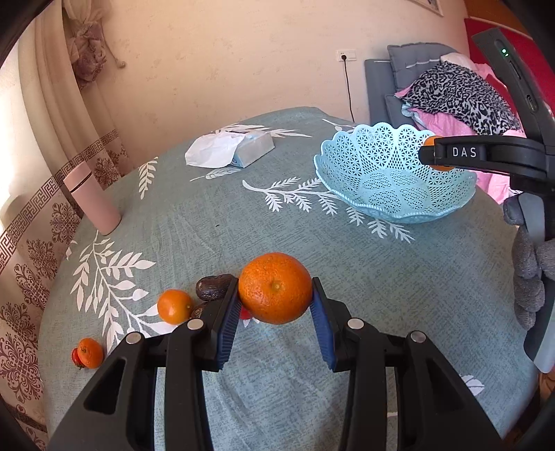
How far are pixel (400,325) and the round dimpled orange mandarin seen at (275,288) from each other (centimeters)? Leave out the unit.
12.6
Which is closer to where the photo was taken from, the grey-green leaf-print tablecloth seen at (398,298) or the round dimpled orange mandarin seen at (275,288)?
round dimpled orange mandarin
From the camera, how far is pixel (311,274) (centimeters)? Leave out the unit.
20.7
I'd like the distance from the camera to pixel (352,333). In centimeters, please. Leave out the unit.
6.8
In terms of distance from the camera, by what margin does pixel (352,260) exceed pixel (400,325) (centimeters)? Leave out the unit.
6.2
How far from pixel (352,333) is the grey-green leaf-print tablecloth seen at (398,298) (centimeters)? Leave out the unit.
12.8
